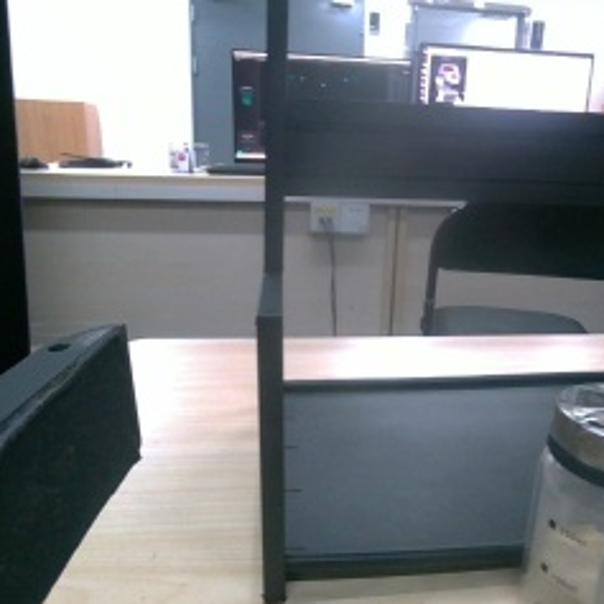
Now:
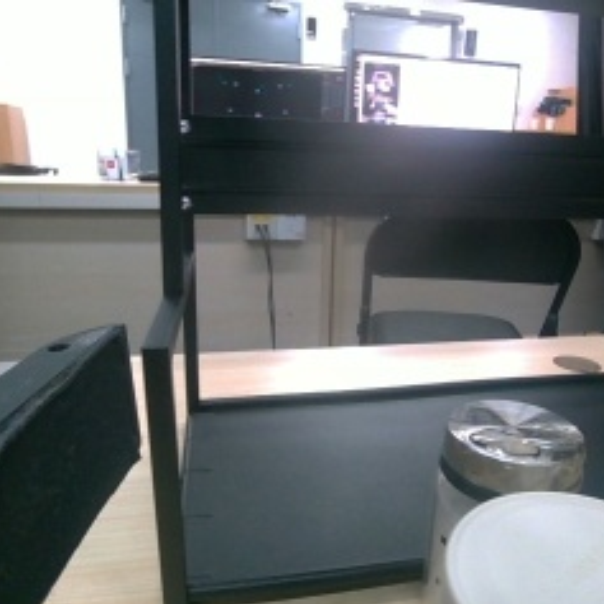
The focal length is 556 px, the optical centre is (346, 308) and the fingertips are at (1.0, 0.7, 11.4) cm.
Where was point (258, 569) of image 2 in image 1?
[352, 545]
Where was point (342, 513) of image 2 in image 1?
[430, 496]
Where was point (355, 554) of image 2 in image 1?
[446, 536]
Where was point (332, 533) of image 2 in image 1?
[422, 515]
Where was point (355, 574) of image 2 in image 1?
[450, 556]
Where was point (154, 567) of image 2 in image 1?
[251, 536]
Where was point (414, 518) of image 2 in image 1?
[503, 505]
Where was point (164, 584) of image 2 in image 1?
[264, 553]
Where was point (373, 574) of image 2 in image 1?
[468, 557]
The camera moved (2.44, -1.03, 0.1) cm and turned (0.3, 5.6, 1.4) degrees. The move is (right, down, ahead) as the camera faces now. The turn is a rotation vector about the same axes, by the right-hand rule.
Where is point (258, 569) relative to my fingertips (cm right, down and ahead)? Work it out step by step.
Same point in image 1: (352, 545)
Lens distortion: small
Corrected for the turn = (352, 545) rotated by (-0.3, -5.6, -1.4) degrees = (303, 550)
Shift in x = 303 − 258 = 45 px
Pixels from centre = 303 − 346 = -43 px
Depth = (focal length × move right − pixels from centre × move ahead) / shift = (556 × 2.44 − (-43) × 0.1) / 45 = (1356.64 − (-4.3)) / 45 = 1360.94 / 45 = 30.2 cm
Right of the camera = (x − centre x) × depth / focal length = (258 − 346) × 30.2 / 556 = -4.8 cm
Down from the camera = (y − centre y) × depth / focal length = (569 − 308) × 30.2 / 556 = 14.2 cm
From the fingertips = (right, down, depth) − fingertips = (-4.8, 14.2, 30.2) − (1.0, 0.7, 11.4) = (-5.8, 13.5, 18.8) cm
Between the fingers? no
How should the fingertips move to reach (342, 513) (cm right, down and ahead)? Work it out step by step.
Same point in image 1: (430, 496)
Lens distortion: small
Corrected for the turn = (430, 496) rotated by (-0.3, -5.6, -1.4) degrees = (380, 496)
Shift in x = 380 − 342 = 38 px
Pixels from centre = 380 − 346 = 34 px
Depth = (focal length × move right − pixels from centre × move ahead) / shift = (556 × 2.44 − 34 × 0.1) / 38 = (1356.64 − 3.4) / 38 = 1353.24 / 38 = 35.6 cm
Right of the camera = (x − centre x) × depth / focal length = (342 − 346) × 35.6 / 556 = -0.3 cm
Down from the camera = (y − centre y) × depth / focal length = (513 − 308) × 35.6 / 556 = 13.1 cm
From the fingertips = (right, down, depth) − fingertips = (-0.3, 13.1, 35.6) − (1.0, 0.7, 11.4) = (-1.3, 12.4, 24.2) cm
Between the fingers? no
